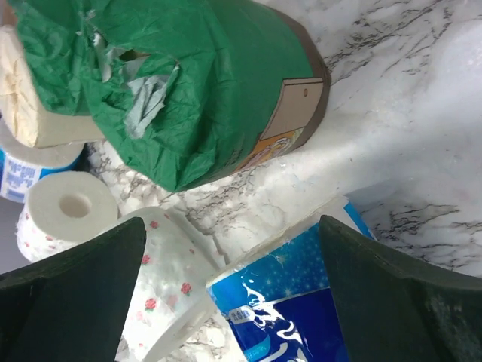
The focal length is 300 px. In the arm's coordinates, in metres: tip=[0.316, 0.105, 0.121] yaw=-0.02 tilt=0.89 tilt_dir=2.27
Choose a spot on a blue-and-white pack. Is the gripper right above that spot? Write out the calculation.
Blue-and-white pack: pixel (272, 294)
Spot straight below the gripper: (322, 181)
Error right in the picture: about 0.022 m (measured parallel to the ground, though from here the point appears left of the landing spot)
Error up in the picture: about -0.036 m
Picture right, in the arm's axes = (cos(yaw), sin(yaw)) = (cos(-0.02), sin(-0.02)) = (1.000, -0.020)
Picture up, in the arm's axes = (-sin(yaw), cos(yaw)) = (0.020, 1.000)
Move = error right * picture right + error up * picture up = 0.022 * (1.000, -0.020) + (-0.036) * (0.020, 1.000) = (0.021, -0.036) m
New position = tip + move = (0.316, 0.105) + (0.021, -0.036) = (0.337, 0.069) m
Length of the move = sqrt(0.021^2 + (-0.036)^2) = 0.042 m
Lined up (within 0.02 m)? 0.042 >= 0.02, so no
